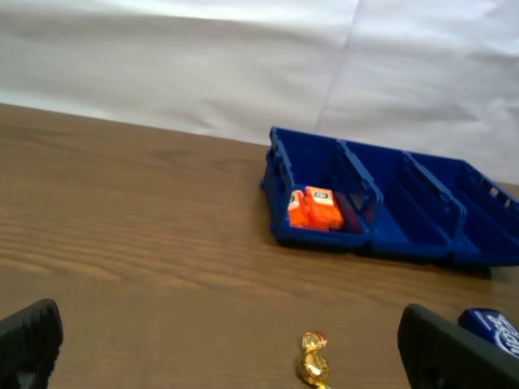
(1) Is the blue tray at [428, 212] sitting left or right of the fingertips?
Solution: right
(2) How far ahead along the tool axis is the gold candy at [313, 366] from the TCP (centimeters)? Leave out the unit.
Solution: 11.2
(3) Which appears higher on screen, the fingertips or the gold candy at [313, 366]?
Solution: the fingertips
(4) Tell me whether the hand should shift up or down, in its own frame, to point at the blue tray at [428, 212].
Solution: down
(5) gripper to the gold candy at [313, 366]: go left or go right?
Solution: right
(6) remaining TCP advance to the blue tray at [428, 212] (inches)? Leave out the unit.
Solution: 12.4
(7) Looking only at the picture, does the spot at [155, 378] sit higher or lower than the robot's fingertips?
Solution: lower
